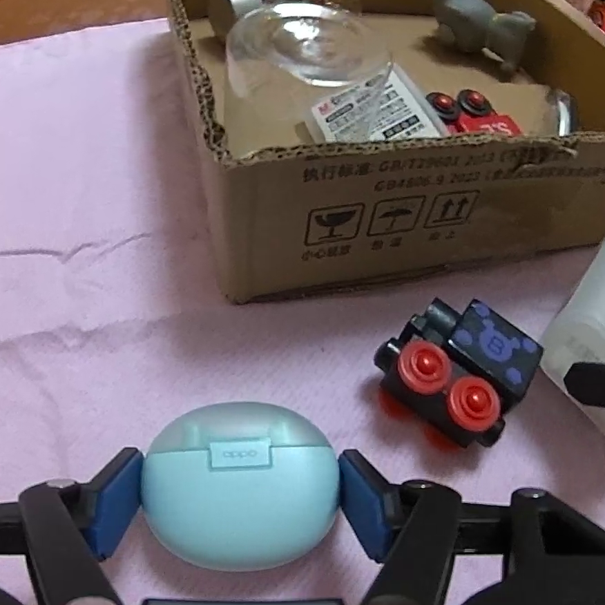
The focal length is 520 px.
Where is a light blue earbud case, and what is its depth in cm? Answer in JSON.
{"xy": [242, 516], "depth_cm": 13.1}
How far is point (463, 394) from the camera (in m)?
0.159
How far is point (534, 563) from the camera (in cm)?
6.8
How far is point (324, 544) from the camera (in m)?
0.160
